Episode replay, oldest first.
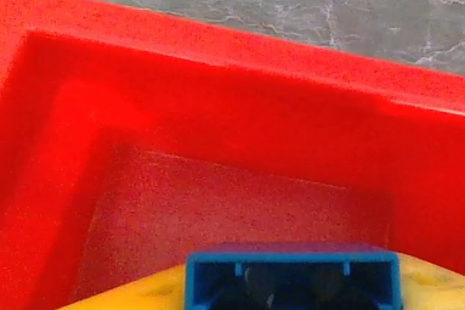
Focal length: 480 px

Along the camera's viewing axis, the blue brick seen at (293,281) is 83 mm out.
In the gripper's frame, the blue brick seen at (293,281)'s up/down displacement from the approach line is 9 mm up.
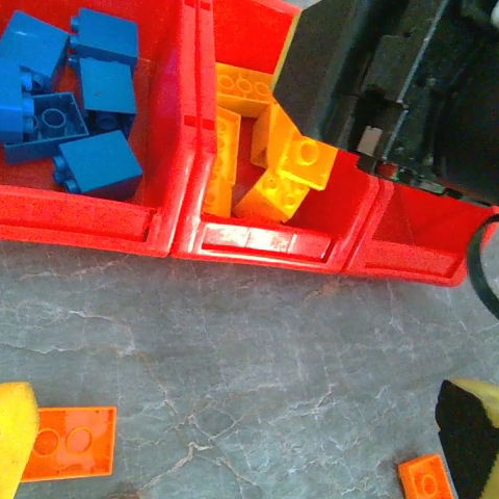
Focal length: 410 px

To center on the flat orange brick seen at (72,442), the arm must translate left.
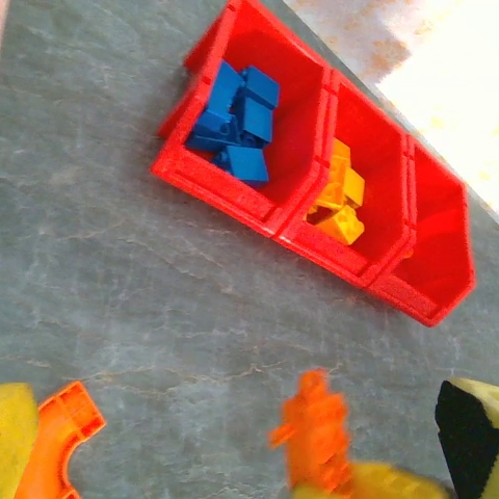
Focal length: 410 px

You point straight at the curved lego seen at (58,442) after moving 100 mm left and 127 mm down.
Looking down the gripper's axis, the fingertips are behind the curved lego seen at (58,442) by 90 mm.
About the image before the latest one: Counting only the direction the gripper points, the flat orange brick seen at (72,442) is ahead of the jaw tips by 69 mm.
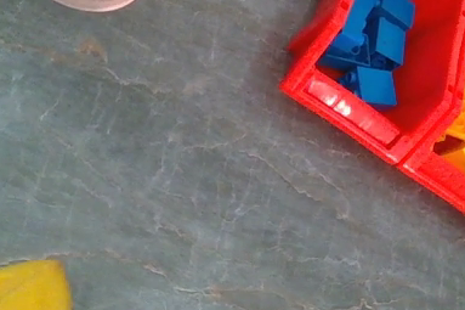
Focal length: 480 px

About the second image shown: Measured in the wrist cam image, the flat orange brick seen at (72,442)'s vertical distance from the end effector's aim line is 101 mm down.
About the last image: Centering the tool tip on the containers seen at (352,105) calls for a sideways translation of 41 mm right.
